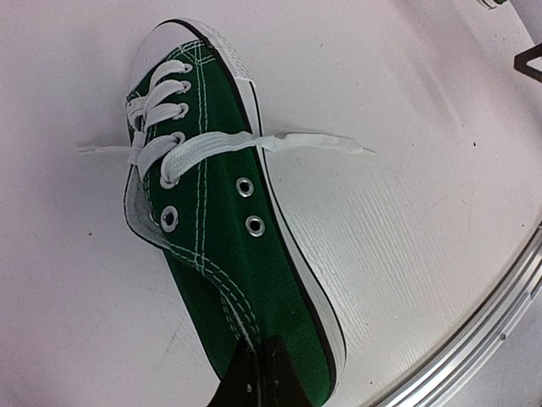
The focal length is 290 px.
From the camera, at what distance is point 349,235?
0.26 metres

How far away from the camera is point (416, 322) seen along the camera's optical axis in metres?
0.27

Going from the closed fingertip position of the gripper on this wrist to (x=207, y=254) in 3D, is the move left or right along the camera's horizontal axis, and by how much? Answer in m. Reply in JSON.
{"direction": "left", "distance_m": 0.019}

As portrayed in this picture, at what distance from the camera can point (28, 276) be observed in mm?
208

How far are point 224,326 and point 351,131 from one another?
0.723 feet

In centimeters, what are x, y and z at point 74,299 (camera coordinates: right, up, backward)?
(-17.5, -9.4, -21.7)

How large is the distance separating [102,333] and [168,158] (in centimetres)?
21.3

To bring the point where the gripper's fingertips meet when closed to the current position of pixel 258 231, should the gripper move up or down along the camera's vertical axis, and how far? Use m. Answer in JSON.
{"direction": "up", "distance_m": 0.040}

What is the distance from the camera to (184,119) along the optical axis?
0.12 meters

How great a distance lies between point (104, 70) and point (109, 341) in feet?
0.83

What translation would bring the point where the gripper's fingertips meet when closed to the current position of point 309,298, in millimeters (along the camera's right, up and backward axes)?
(16, 15, -7)

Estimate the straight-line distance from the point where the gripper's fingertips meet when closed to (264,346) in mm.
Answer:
10

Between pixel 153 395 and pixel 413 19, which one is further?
pixel 413 19

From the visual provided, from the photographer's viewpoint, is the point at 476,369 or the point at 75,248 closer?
the point at 75,248

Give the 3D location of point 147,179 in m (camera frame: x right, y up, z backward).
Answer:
(-0.047, 0.008, -0.112)

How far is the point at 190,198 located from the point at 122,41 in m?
0.22

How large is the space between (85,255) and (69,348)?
102 millimetres

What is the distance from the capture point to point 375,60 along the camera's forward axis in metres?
0.27

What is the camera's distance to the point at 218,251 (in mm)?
96

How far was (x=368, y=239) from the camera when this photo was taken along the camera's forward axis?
0.26 metres

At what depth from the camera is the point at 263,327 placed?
0.09 metres

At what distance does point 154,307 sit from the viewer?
22.9 cm

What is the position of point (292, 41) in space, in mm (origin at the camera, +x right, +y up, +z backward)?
(28, 151, -251)

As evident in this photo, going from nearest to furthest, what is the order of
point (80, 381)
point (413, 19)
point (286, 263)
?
point (286, 263) → point (80, 381) → point (413, 19)

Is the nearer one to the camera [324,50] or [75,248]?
[75,248]

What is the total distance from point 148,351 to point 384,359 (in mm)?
245

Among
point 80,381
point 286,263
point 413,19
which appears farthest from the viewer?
point 413,19
